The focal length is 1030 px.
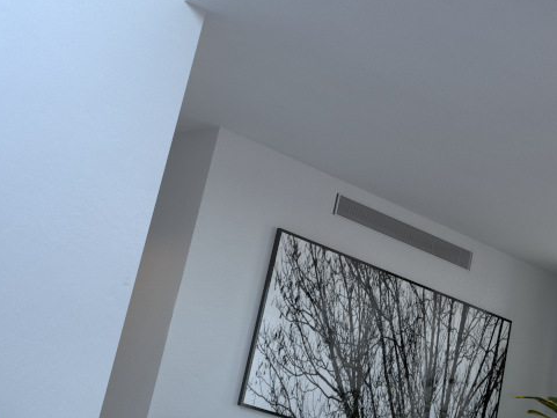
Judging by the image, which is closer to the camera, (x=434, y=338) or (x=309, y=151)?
(x=309, y=151)

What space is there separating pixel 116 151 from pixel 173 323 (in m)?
2.34

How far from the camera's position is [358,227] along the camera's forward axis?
8.09 meters

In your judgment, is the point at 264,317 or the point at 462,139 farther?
the point at 264,317

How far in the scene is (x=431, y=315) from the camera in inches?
335

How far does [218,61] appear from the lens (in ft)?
19.7

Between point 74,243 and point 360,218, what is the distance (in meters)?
4.18

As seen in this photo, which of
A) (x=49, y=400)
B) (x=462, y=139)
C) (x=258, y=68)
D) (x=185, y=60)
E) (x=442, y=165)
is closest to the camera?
(x=49, y=400)

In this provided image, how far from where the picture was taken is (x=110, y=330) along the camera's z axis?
4.89 m

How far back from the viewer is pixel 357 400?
798 cm

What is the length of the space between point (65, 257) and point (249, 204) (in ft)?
9.26

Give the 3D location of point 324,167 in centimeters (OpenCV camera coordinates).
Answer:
(34, -31, 775)

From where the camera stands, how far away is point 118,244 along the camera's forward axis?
4.92 metres

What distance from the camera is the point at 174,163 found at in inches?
300

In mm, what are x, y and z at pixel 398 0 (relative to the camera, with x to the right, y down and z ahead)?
(545, -944, 4676)

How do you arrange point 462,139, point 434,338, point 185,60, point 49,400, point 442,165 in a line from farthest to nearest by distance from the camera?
point 434,338 > point 442,165 > point 462,139 > point 185,60 > point 49,400

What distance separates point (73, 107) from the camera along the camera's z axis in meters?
4.78

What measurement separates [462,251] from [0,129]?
5250 millimetres

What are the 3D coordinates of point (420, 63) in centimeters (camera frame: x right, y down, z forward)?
(73, -75, 535)

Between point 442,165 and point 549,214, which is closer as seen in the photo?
point 442,165

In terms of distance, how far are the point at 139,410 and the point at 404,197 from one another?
2.62 m

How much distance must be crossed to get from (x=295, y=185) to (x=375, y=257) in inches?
37.5

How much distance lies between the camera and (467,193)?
24.9ft
